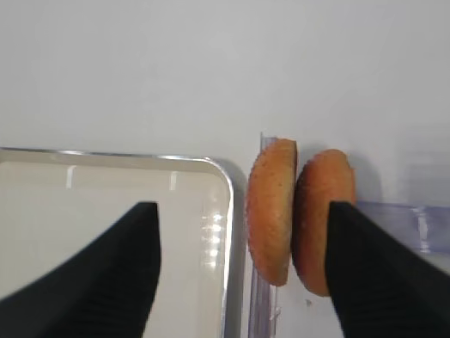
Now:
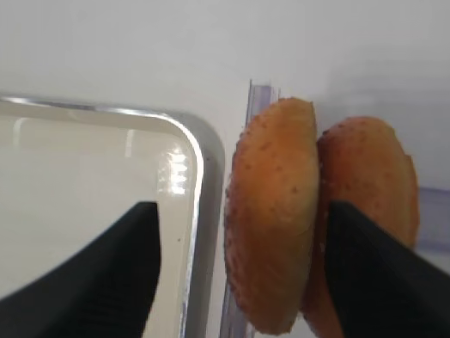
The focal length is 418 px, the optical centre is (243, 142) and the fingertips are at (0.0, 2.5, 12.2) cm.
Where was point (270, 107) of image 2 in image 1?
[269, 144]
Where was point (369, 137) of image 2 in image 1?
[329, 159]
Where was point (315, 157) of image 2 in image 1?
[293, 168]
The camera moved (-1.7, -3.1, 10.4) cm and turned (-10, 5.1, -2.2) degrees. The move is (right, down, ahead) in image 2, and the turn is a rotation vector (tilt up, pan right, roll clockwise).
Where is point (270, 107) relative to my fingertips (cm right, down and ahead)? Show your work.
In image 1: (269, 144)
Lens distortion: small
Corrected for the turn = (269, 144) rotated by (10, -5.1, 2.2) degrees = (233, 71)
Shift in x = 233 − 270 = -37 px
Pixels from centre = 233 − 243 = -10 px
Depth = (focal length × move right − pixels from centre × move ahead) ÷ shift = (418 × (-1.7) − (-10) × 10.4) ÷ (-37) = (-710.6 − (-104)) ÷ (-37) = -606.6 ÷ (-37) = 16.4 cm
Right of the camera = (x − centre x) × depth ÷ focal length = (270 − 243) × 16.4 ÷ 418 = 1.1 cm
Down from the camera = (y − centre y) × depth ÷ focal length = (107 − 142) × 16.4 ÷ 418 = -1.4 cm
Offset = (right, down, depth) − fingertips = (1.1, -1.4, 16.4) − (0.0, 2.5, 12.2) = (1.1, -3.9, 4.2) cm
Is that point where the fingertips would close? no
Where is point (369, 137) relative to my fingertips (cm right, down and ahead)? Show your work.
In image 1: (329, 159)
Lens distortion: small
Corrected for the turn = (329, 159) rotated by (10, -5.1, 2.2) degrees = (292, 89)
Shift in x = 292 − 369 = -77 px
Pixels from centre = 292 − 243 = 49 px
Depth = (focal length × move right − pixels from centre × move ahead) ÷ shift = (418 × (-1.7) − 49 × 10.4) ÷ (-77) = (-710.6 − 509.6) ÷ (-77) = -1220.2 ÷ (-77) = 15.8 cm
Right of the camera = (x − centre x) × depth ÷ focal length = (369 − 243) × 15.8 ÷ 418 = 4.8 cm
Down from the camera = (y − centre y) × depth ÷ focal length = (137 − 142) × 15.8 ÷ 418 = -0.2 cm
Offset = (right, down, depth) − fingertips = (4.8, -0.2, 15.8) − (0.0, 2.5, 12.2) = (4.8, -2.7, 3.6) cm
Is that point where the fingertips would close? no
